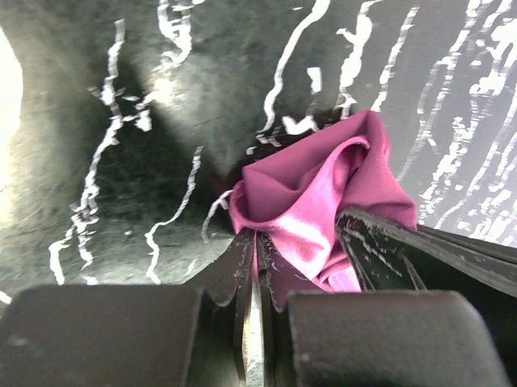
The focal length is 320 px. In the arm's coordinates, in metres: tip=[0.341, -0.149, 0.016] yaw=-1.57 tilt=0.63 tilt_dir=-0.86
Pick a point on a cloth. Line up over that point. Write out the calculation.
Cloth: at (289, 195)
Going straight down, the gripper lands at: (249, 230)
Error right in the image ≈ 0.012 m
Error up in the image ≈ 0.024 m
Image right, in the arm's axes = (cos(yaw), sin(yaw)) = (cos(-1.57), sin(-1.57)) = (0.001, -1.000)
Image up, in the arm's axes = (-sin(yaw), cos(yaw)) = (1.000, 0.001)
Move = error right × image right + error up × image up = 0.012 × (0.001, -1.000) + 0.024 × (1.000, 0.001) = (0.024, -0.012) m
Target = tip + move = (0.341, -0.149) + (0.024, -0.012) = (0.365, -0.161) m
Distance to move = √(0.024² + (-0.012)²) = 0.027 m
Lined up before moving (within 0.02 m)? 0.027 ≥ 0.02, so no
